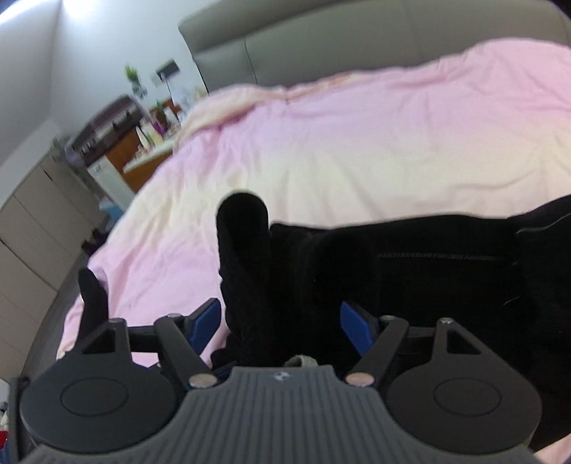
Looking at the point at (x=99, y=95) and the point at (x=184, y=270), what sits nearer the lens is the point at (x=184, y=270).
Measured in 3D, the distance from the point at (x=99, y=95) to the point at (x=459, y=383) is 2449 millimeters.
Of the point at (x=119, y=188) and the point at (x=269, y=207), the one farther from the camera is the point at (x=119, y=188).
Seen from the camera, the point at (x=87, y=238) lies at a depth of 2360 millimeters.
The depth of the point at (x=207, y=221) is 494 millimeters.
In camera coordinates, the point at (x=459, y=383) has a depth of 48 millimeters.
